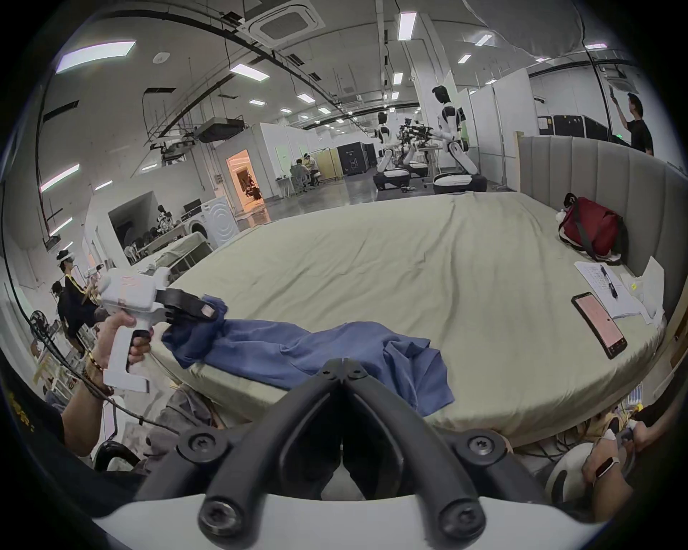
[request] Is it more than 0.7 meters from the camera to pixel <464, 324>?
[reply] No.
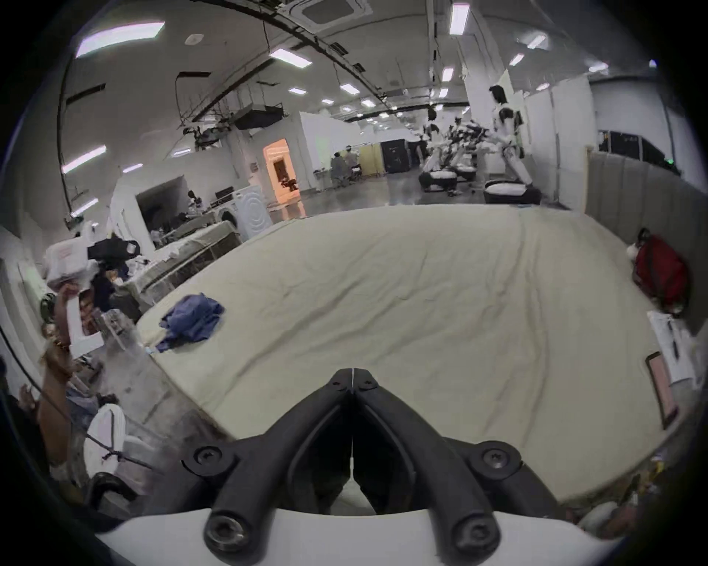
[request] Is it more than 20 meters from the camera to pixel <311, 151>?
[reply] No.
